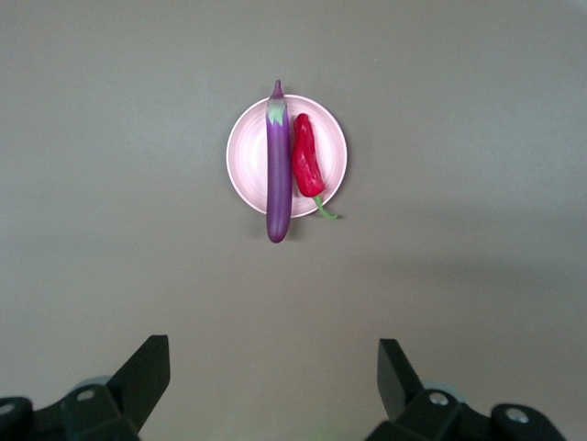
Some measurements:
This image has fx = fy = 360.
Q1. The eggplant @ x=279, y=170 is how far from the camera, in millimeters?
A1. 551 millimeters.

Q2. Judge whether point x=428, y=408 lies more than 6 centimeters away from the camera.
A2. Yes.

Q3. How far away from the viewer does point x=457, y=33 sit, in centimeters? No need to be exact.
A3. 55 centimeters.

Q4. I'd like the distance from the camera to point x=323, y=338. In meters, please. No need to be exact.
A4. 0.65 meters.

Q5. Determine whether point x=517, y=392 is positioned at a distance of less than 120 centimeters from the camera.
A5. Yes.

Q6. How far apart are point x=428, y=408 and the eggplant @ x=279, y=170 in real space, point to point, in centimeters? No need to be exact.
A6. 48 centimeters.

